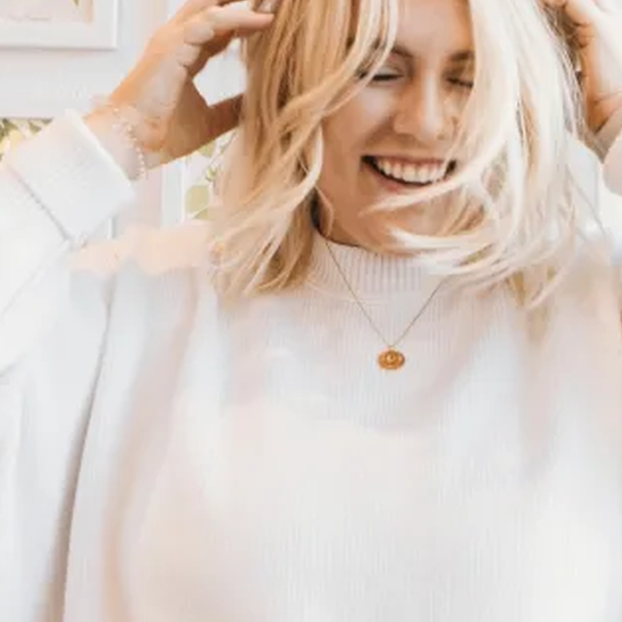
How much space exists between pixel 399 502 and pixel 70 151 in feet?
1.19

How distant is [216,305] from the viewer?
1.12 m

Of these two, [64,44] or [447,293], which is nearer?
[447,293]

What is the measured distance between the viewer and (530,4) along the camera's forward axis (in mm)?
1067

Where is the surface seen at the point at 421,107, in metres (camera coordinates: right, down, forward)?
(0.08, -0.15, 1.04)

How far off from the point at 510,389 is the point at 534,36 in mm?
274

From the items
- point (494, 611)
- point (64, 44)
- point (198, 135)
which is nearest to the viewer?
point (494, 611)

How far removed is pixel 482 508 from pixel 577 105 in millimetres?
343

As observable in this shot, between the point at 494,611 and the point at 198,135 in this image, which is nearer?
the point at 494,611

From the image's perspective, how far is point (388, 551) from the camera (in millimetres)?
1004

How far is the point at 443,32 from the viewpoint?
1041mm

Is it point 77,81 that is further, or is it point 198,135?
point 77,81

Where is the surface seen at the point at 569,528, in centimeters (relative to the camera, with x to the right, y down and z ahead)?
(19, 16, 101)

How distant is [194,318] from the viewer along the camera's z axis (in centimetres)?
112

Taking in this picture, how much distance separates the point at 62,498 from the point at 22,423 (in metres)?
0.07

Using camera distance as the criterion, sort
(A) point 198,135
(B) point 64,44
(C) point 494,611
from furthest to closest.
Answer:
1. (B) point 64,44
2. (A) point 198,135
3. (C) point 494,611

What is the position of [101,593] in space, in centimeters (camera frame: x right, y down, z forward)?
(-16, 22, 107)

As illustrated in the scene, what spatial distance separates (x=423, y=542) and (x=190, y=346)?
0.80 ft

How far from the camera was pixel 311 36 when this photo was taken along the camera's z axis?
1069 millimetres

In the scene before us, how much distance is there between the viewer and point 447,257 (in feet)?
3.39

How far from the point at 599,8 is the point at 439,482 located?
15.7 inches

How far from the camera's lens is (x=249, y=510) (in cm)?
103

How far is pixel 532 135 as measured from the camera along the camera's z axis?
1056mm
